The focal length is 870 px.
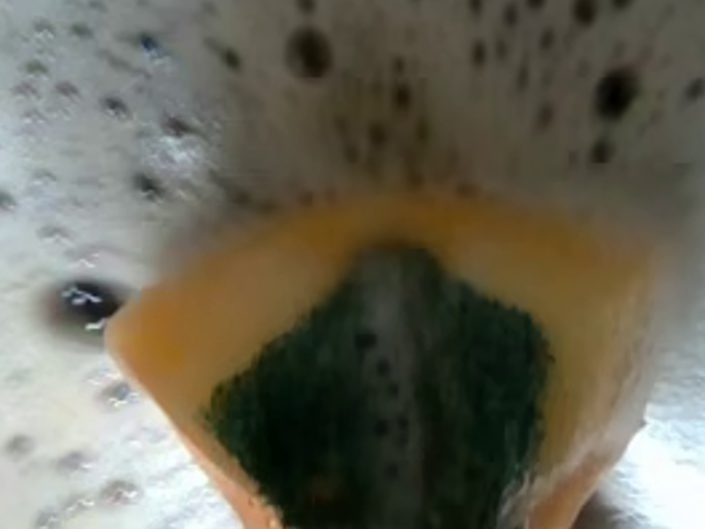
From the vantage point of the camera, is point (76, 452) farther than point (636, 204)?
Yes

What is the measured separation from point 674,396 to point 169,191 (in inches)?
2.27

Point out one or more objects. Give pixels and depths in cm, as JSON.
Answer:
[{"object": "green sponge", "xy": [385, 391], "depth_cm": 8.1}]

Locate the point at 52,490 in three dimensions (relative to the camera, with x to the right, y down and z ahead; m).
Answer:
(-0.038, 0.028, 0.113)

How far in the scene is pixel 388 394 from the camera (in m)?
0.081

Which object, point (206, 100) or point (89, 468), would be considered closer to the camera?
point (206, 100)

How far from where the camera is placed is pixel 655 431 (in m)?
0.094

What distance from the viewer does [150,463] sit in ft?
0.351

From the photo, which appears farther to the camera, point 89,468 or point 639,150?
point 89,468

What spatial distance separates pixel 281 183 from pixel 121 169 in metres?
0.017

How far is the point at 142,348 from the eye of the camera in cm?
9.6

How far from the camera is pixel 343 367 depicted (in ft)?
0.273

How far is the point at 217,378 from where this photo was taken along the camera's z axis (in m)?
0.089

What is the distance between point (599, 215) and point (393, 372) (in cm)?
2.6

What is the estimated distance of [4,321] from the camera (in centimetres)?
10.3

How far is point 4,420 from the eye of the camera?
110 millimetres

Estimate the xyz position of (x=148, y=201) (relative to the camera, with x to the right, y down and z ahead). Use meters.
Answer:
(-0.021, -0.007, 0.092)
